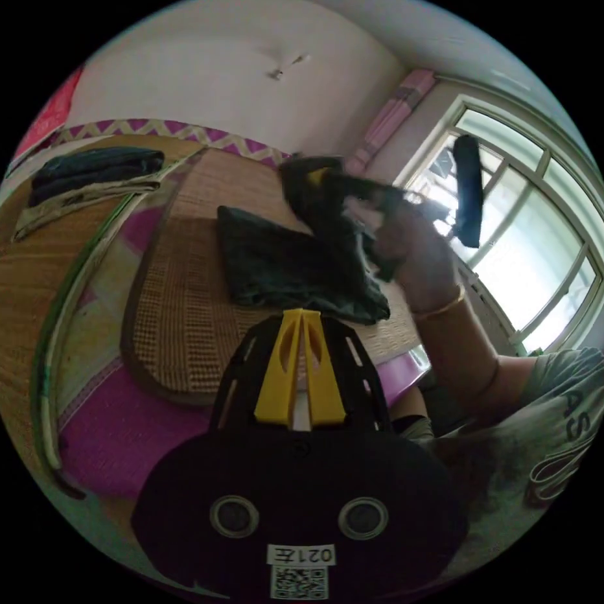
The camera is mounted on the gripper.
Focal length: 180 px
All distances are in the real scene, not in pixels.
### Could you work out the distance between the spot at pixel (387, 165) and the spot at pixel (362, 159)? Roughly is fine.
1 ft

### I want to know how far the spot at pixel (463, 267) is from the camera. Roughly is fine.
4 ft

### Checking: how far is the spot at pixel (381, 176) from my camera right now? Roughly is fine.
6 ft

### Checking: how far is the spot at pixel (325, 146) from my camera right now? Roughly is fine.
6 ft

### How far is the spot at pixel (387, 165) from where the picture was taken? Roughly is fine.
6 ft

### What distance is the spot at pixel (350, 148) from the camera at? Roughly is fine.
7 ft

### Depth estimate for the spot at pixel (362, 159), please. Roughly is fine.
6 ft

